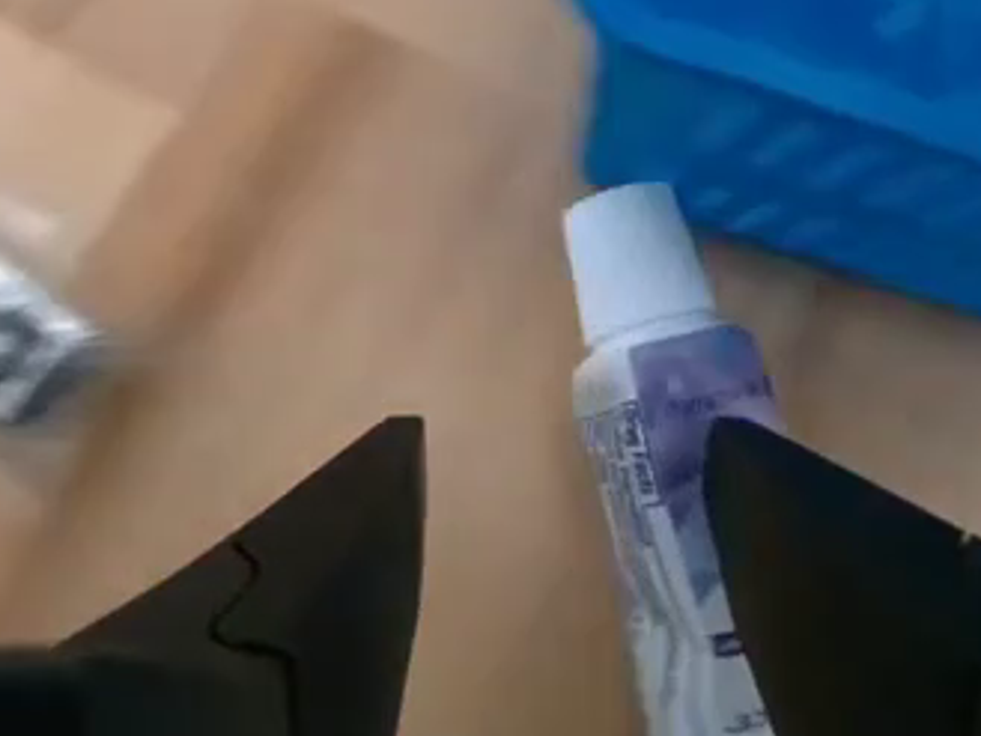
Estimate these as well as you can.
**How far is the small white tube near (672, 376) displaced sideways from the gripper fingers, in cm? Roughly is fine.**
right 1 centimeter

